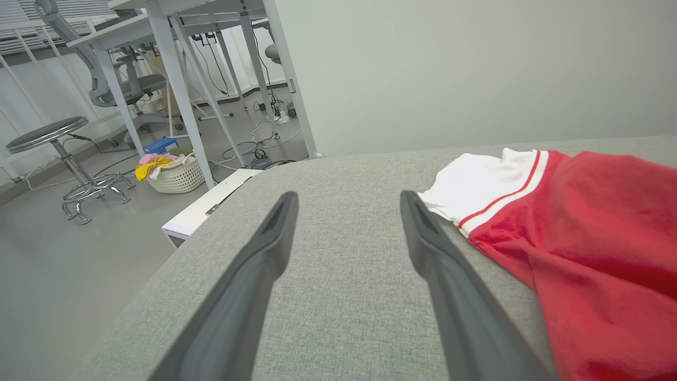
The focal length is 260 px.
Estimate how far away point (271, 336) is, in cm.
20.3
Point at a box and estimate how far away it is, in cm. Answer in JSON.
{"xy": [158, 147], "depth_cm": 141.1}
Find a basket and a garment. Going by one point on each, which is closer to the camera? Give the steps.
Basket: pixel (180, 179), depth ≈ 123.0 cm
Garment: pixel (569, 217), depth ≈ 17.6 cm
Depths: 17.6 < 123.0
Answer: garment
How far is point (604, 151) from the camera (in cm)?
30.1
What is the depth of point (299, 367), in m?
0.180
